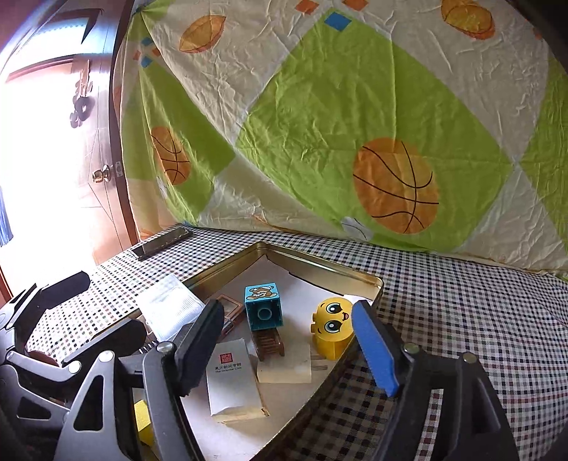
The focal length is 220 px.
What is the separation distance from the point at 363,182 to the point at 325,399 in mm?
312

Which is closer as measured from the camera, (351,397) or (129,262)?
(351,397)

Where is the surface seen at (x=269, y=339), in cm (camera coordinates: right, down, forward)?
(-1.3, 9.6, 17.8)

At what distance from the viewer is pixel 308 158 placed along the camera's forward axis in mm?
366

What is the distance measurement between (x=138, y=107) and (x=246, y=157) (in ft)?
1.376

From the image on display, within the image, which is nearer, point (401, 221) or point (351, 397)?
point (351, 397)

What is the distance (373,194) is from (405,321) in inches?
8.17

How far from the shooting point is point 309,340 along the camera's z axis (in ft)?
0.681

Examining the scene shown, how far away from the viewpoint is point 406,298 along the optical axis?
0.262m

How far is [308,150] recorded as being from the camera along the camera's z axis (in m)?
0.359

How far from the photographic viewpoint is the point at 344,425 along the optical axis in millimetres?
120

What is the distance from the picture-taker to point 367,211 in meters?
0.356

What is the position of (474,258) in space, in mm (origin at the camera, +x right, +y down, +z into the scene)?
(363, 45, 300)

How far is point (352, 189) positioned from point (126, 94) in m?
0.699

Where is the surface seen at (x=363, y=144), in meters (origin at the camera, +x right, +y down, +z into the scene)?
(0.126, -0.140, 0.318)

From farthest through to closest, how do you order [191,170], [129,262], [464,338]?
[191,170] > [129,262] > [464,338]

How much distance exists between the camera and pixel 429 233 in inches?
12.69

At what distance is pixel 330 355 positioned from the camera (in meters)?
0.179

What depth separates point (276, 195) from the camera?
0.440 metres

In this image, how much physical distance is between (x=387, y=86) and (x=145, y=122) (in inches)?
23.60

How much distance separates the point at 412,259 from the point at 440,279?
7.4cm

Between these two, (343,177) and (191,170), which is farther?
(191,170)

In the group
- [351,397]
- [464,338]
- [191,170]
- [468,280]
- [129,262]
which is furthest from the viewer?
[191,170]
